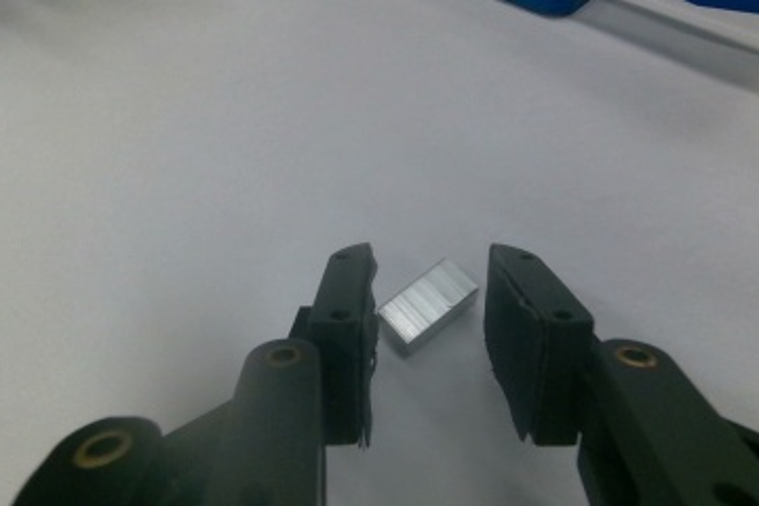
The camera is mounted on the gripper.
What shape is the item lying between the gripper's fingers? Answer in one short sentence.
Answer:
It is a small rectangular block.
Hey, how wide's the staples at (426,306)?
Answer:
0.014 m
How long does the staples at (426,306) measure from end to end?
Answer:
Somewhere around 0.026 m.
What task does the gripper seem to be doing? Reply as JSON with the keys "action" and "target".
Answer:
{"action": "getting ready to grasp", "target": "small silver ridged block"}
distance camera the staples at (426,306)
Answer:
I'd say 0.116 m.
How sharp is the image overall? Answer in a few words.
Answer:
Somewhat soft and grainy.
